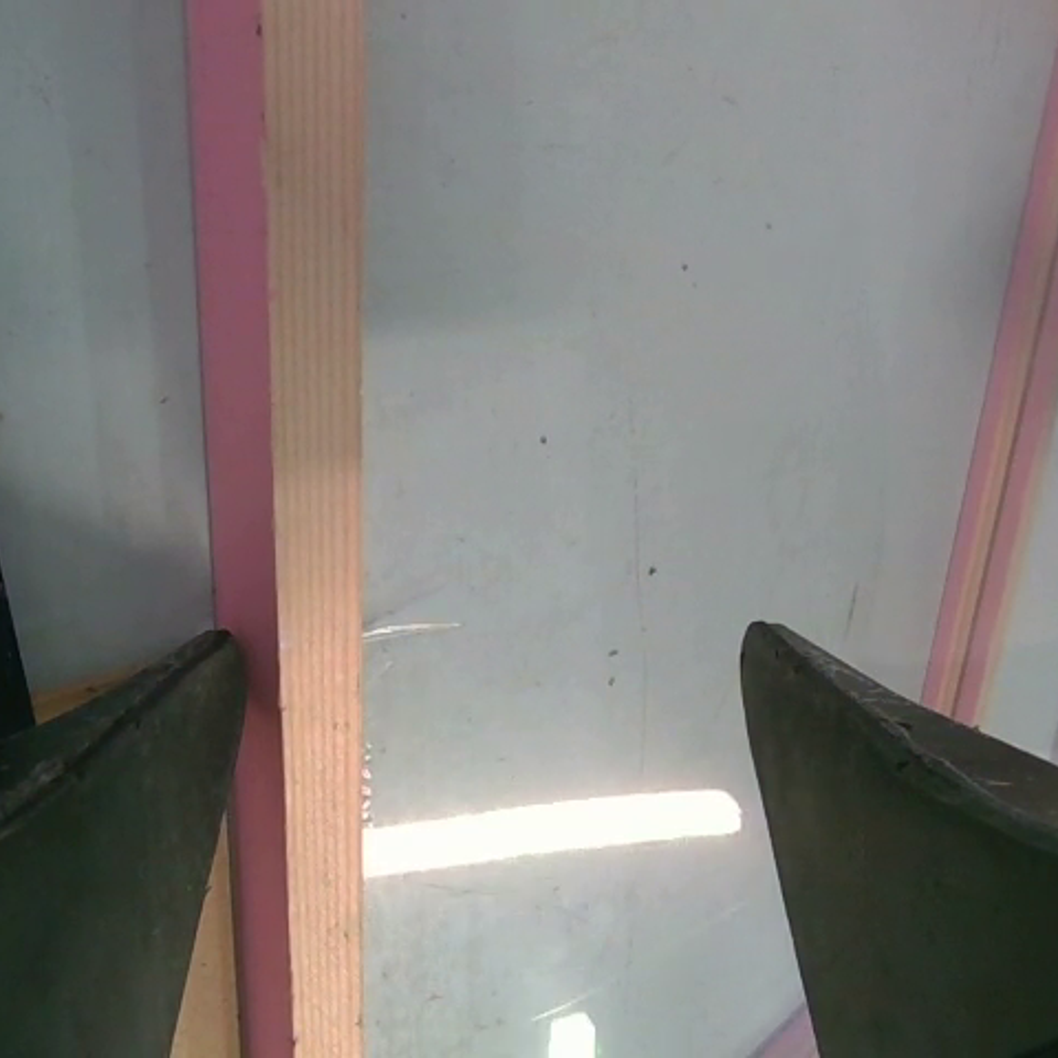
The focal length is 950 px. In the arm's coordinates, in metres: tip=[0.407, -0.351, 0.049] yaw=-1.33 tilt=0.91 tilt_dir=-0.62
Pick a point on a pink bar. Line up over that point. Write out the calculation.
Pink bar: pixel (256, 849)
Going straight down, the gripper lands at: (362, 584)
Error right in the picture ≈ -0.029 m
Error up in the picture ≈ -0.039 m
Picture right, in the arm's axes = (cos(yaw), sin(yaw)) = (cos(-1.33), sin(-1.33)) = (0.238, -0.971)
Picture up, in the arm's axes = (-sin(yaw), cos(yaw)) = (0.971, 0.238)
Move = error right × picture right + error up × picture up = -0.029 × (0.238, -0.971) + (-0.039) × (0.971, 0.238) = (-0.045, 0.019) m
New position = tip + move = (0.407, -0.351) + (-0.045, 0.019) = (0.362, -0.332) m
Distance to move = √((-0.045)² + 0.019²) = 0.049 m
Already lined up (within 0.02 m)? 0.049 ≥ 0.02, so no
